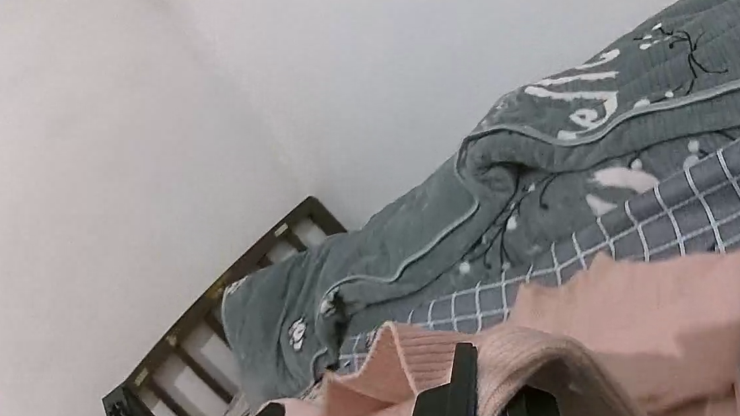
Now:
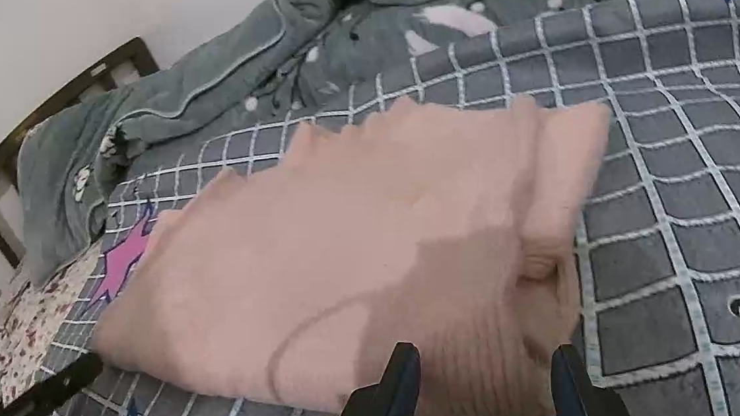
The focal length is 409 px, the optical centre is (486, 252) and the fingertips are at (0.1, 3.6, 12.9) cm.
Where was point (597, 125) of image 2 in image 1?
out of view
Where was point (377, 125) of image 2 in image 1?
[586, 281]
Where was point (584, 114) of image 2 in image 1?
[739, 259]
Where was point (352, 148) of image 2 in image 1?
[571, 302]
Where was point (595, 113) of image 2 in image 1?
out of view
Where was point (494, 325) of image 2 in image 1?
out of view
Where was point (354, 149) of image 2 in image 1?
[573, 303]
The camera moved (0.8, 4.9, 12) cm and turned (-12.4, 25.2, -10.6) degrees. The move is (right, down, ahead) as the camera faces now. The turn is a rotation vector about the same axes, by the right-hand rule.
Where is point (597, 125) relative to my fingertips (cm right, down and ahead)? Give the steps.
Same point in image 1: out of view, so can't triangulate
Depth ~ 23.0 cm
Right of the camera ~ 6.6 cm
Down from the camera ~ -7.6 cm
From the fingertips = (right, down, depth) - fingertips = (6.6, -7.6, 23.0) - (0.1, 3.6, 12.9) = (6.5, -11.2, 10.1) cm
Between the fingers? no
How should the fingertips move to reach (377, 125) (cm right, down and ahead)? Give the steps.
Same point in image 1: (586, 281)
Lens distortion: too large to triangulate
Depth ~ 33.4 cm
Right of the camera ~ -9.4 cm
Down from the camera ~ -11.0 cm
From the fingertips = (right, down, depth) - fingertips = (-9.4, -11.0, 33.4) - (0.1, 3.6, 12.9) = (-9.5, -14.6, 20.5) cm
Between the fingers? no
